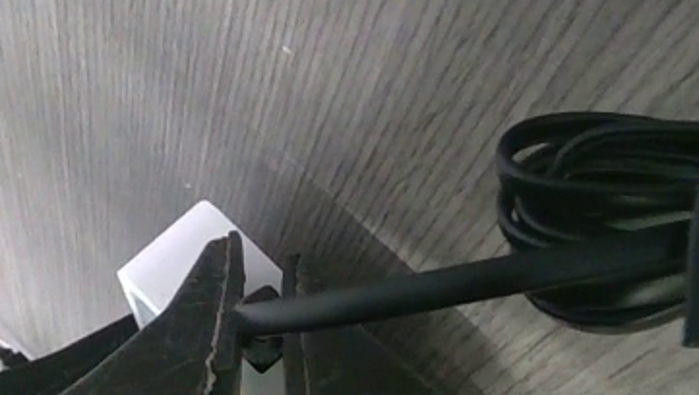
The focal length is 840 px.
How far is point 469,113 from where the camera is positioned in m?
0.127

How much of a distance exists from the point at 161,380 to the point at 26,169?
224 millimetres

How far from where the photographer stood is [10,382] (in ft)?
0.658

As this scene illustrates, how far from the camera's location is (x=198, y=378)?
0.088m

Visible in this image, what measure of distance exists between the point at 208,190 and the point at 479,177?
86 mm

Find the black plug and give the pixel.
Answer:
(366, 301)

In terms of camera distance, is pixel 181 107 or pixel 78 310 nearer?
pixel 181 107

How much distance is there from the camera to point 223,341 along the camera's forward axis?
0.327 ft

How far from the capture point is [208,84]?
0.563 ft

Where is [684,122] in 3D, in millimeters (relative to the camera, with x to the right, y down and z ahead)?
(37, -8, 95)

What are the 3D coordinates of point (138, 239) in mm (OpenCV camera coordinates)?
(-65, 13, 251)

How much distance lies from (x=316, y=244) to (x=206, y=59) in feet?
0.152

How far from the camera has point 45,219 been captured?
0.308m

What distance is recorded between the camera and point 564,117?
106 millimetres

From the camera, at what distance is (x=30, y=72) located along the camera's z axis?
0.762 ft

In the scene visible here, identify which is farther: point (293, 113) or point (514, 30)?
point (293, 113)

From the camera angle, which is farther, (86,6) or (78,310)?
(78,310)

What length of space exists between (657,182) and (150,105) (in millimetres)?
130
